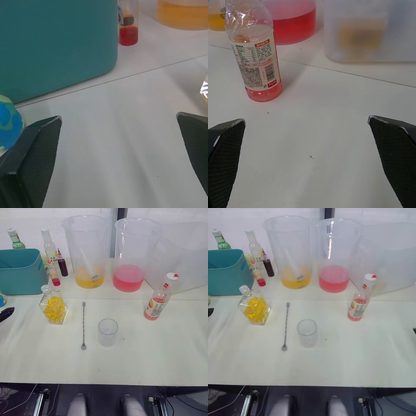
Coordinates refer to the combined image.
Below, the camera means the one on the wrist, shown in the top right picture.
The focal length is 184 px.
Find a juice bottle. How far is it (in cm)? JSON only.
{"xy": [256, 56], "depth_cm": 24.6}
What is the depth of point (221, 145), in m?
0.070
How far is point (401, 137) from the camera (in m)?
0.073
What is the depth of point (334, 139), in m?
0.235
